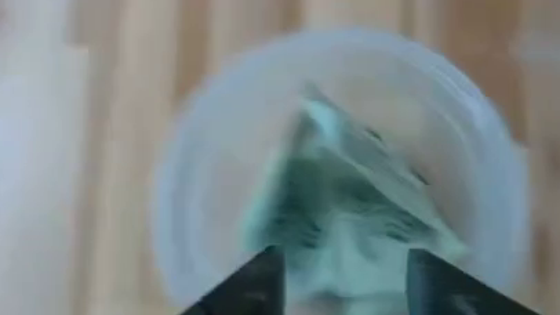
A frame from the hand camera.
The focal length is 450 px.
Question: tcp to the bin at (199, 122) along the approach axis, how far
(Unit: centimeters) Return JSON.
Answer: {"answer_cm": 9.8}

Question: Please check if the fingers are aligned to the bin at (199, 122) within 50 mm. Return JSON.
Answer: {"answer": false}

